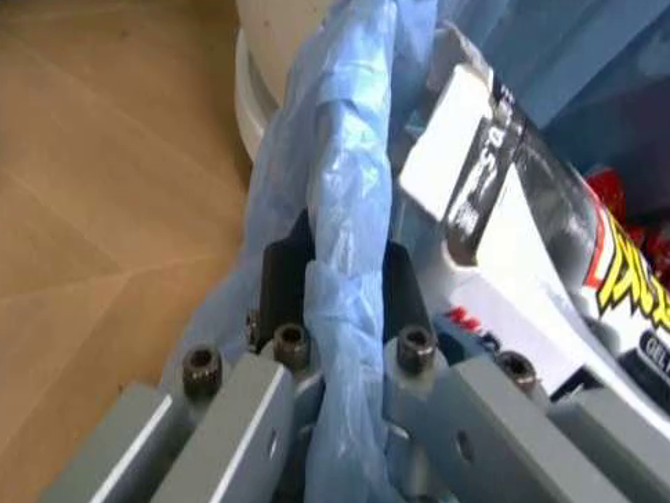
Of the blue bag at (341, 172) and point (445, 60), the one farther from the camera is point (445, 60).
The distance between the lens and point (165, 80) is 63.1 cm.
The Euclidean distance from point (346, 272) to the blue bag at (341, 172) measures 1.6 cm.
